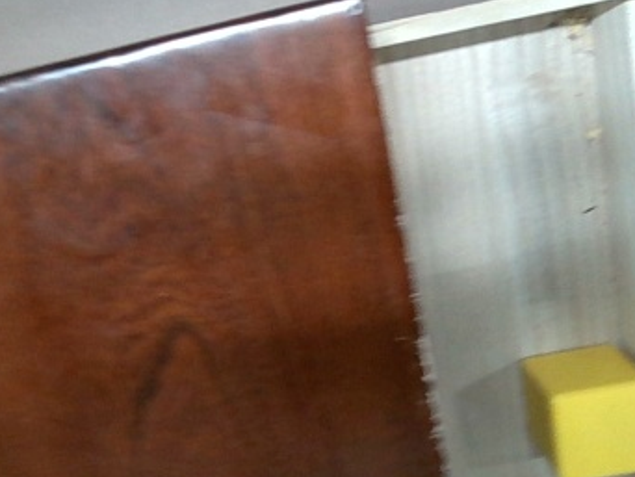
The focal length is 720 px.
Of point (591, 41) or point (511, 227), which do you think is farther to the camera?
point (511, 227)

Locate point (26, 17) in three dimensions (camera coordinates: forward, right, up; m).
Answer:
(0.463, -0.194, 0.148)

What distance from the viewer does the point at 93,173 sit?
282 millimetres

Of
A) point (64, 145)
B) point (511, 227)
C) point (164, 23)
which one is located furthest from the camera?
point (164, 23)

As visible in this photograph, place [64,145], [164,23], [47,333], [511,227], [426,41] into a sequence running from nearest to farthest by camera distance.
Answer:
[64,145], [47,333], [426,41], [511,227], [164,23]

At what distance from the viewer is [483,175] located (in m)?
0.382

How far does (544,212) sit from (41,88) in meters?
0.259

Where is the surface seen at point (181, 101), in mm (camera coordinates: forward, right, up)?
(276, -53, 54)

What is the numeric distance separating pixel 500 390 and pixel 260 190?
208 mm

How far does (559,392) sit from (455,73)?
16.7 centimetres

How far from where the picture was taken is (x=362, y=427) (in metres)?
0.315

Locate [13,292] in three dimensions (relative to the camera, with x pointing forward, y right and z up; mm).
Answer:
(294, -129, -23)

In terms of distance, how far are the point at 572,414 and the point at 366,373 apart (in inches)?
4.87

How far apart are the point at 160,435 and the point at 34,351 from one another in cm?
6.6

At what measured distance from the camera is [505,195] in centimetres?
38.6

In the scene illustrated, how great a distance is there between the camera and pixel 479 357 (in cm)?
41.0

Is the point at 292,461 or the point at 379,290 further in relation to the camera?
the point at 292,461

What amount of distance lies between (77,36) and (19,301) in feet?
0.782

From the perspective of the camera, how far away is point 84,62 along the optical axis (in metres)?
0.273

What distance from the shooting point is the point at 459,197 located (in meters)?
0.385

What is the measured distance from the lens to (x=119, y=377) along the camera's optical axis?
30.6cm

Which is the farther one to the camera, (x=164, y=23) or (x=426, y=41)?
(x=164, y=23)

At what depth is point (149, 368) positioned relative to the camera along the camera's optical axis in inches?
12.02
